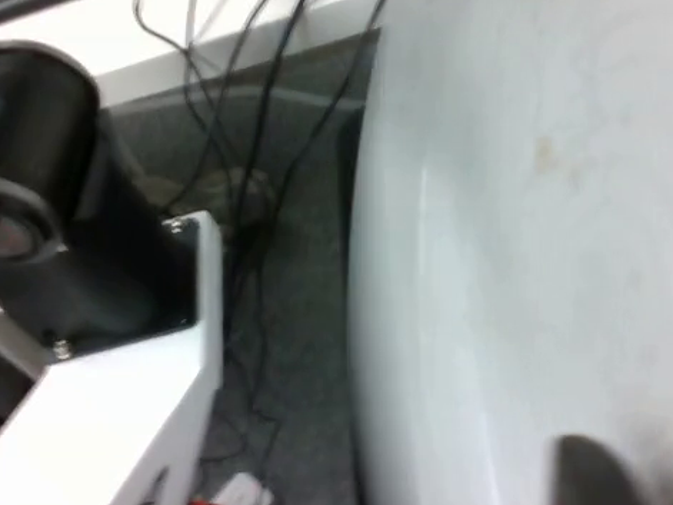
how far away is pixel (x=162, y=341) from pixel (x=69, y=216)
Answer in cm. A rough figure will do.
My estimate is 10 centimetres.
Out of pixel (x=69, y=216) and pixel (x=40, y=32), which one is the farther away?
Pixel (x=40, y=32) is deeper.
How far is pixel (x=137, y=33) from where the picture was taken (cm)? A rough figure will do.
Approximately 75 centimetres.
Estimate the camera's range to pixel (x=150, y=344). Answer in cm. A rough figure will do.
I'd estimate 50 centimetres.
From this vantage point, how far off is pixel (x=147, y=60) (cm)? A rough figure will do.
I'd estimate 73 centimetres.
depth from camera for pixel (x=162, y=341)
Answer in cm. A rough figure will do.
Estimated at 51 centimetres.
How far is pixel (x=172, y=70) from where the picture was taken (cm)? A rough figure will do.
Close to 74 centimetres.
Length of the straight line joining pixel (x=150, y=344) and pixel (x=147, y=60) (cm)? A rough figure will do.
About 32 centimetres.
